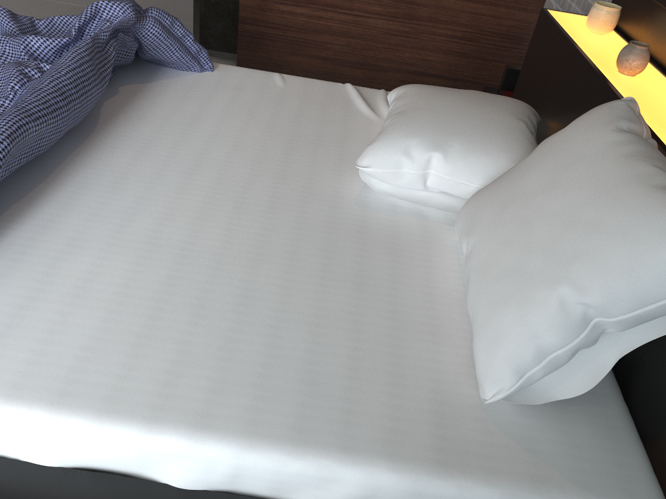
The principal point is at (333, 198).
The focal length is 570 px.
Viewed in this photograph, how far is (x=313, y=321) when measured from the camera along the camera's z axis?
1.04 meters

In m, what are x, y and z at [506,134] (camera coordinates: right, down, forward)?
(0.42, -0.16, 1.40)

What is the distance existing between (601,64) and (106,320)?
131 cm

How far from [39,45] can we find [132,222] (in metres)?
0.66

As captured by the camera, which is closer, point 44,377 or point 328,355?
point 44,377

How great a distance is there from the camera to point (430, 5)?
9.46 ft

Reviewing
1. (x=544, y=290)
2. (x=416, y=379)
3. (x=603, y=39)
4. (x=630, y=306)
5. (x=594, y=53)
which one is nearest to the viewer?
(x=630, y=306)

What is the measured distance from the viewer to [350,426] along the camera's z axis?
873 millimetres

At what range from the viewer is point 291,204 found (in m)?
1.35

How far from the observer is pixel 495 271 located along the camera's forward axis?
0.98 metres

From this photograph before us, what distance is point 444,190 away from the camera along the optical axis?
1394mm

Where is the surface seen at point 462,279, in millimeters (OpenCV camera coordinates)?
(270, 171, 1203)

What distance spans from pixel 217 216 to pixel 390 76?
6.69 ft

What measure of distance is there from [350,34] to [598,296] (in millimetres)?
2397

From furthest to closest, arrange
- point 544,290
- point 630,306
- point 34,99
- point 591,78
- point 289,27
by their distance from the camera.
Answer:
point 289,27, point 591,78, point 34,99, point 544,290, point 630,306

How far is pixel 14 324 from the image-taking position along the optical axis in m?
0.95

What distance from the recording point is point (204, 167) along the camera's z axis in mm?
1429

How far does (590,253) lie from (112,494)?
2.59ft

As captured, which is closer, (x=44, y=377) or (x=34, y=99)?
(x=44, y=377)

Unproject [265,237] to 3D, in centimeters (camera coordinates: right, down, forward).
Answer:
(-15, 8, 123)

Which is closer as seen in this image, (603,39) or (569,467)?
(569,467)

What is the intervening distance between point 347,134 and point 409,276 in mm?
625

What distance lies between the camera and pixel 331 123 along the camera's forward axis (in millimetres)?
1734
